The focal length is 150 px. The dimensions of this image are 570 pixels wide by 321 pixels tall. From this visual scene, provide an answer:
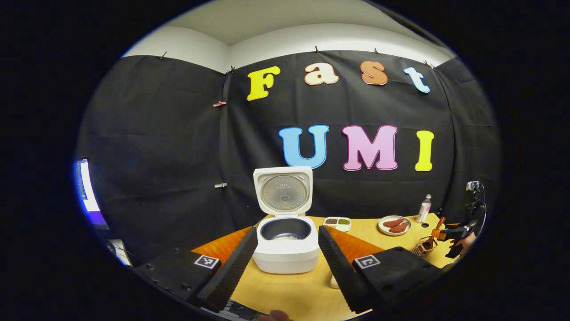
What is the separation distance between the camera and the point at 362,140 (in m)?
0.770

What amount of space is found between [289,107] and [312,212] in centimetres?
85.2

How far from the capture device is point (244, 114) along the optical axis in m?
1.034

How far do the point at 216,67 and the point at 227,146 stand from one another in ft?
3.205

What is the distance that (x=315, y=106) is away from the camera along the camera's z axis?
846mm

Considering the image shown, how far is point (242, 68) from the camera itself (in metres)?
0.993

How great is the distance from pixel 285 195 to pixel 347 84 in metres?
0.861

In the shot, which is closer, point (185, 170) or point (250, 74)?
point (185, 170)

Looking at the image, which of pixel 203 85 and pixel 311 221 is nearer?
pixel 311 221

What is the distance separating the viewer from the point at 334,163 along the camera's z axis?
33.67 inches

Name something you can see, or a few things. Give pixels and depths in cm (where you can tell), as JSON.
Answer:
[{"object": "white rice cooker", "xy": [286, 254], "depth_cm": 33.3}, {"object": "holder", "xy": [420, 248]}]

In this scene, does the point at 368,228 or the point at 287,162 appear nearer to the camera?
the point at 368,228

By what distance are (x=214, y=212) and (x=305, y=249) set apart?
87.3 centimetres

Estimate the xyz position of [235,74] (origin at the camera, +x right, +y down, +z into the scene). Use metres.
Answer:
(-0.460, -0.930, 1.020)

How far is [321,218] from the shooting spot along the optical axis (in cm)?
83.4

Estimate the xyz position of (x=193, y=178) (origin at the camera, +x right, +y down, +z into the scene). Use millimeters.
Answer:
(-640, 120, 834)

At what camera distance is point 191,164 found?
82.8 centimetres

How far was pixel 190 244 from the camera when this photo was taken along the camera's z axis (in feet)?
2.271
